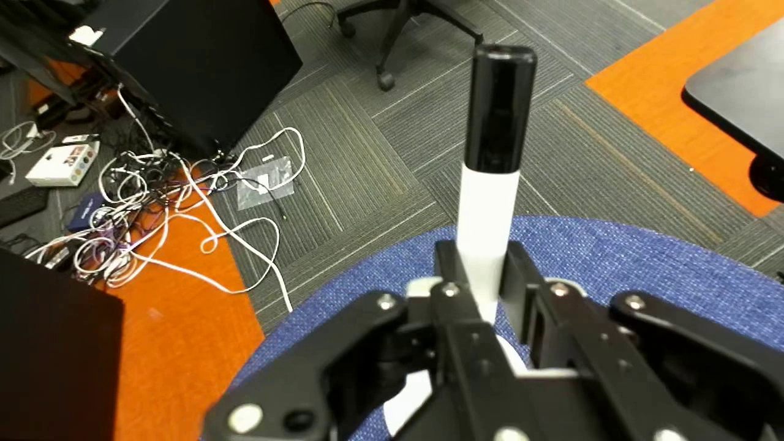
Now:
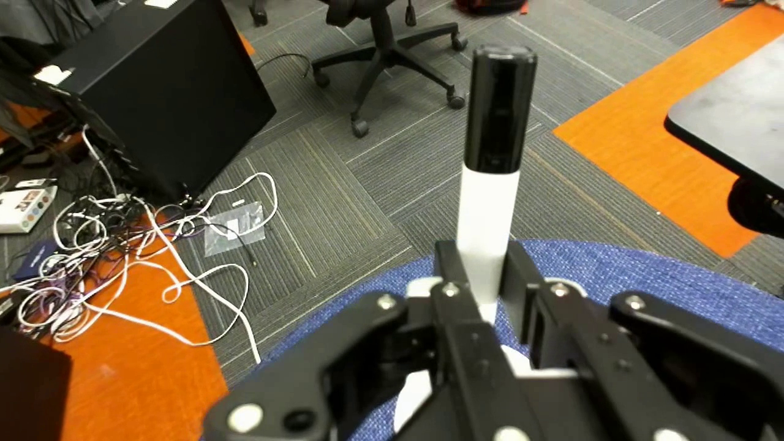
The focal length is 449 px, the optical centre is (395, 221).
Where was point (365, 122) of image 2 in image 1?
[391, 74]
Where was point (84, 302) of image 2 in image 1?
[131, 252]
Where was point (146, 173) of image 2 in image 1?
[179, 130]
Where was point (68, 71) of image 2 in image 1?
[100, 31]
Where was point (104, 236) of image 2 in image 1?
[145, 190]
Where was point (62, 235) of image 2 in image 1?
[107, 189]
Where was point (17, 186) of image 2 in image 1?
[63, 141]
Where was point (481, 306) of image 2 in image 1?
moved
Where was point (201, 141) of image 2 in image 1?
[230, 97]
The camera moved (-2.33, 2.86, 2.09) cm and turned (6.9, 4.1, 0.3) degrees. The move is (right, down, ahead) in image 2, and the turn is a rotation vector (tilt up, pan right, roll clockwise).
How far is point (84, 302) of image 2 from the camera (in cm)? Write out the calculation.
Match in image 1: (131, 252)
Lens distortion: small
Corrected for the turn = (131, 252) rotated by (-6.9, -4.1, -0.3) degrees = (81, 311)
Disparity in y = 311 - 302 = 9 px, too small to triangulate
Depth ≈ 121.7 cm
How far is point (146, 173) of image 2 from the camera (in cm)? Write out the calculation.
Match in image 1: (179, 130)
Lens distortion: small
Corrected for the turn = (179, 130) rotated by (-6.9, -4.1, -0.3) degrees = (142, 184)
Disparity in y = 184 - 173 = 11 px
Pixels from centre = 184 - 221 = -37 px
Depth = (focal length * move down - pixels from centre * move ahead) / disparity = (449 * 2.86 - (-37) * 2.09) / 11 = (1284.14 - (-77.33)) / 11 = 1361.47 / 11 = 123.8 cm
